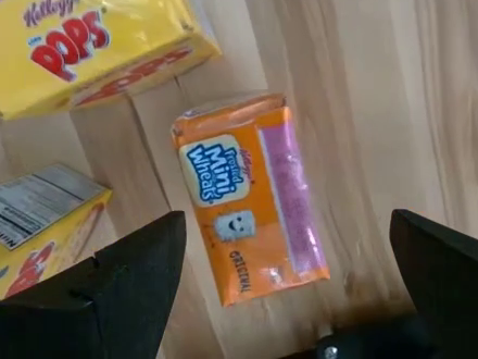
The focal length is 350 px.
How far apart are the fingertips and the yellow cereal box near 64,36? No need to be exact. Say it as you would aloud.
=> nine centimetres
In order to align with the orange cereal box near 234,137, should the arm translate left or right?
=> left
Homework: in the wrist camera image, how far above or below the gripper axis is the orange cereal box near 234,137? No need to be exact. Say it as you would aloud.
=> up two centimetres
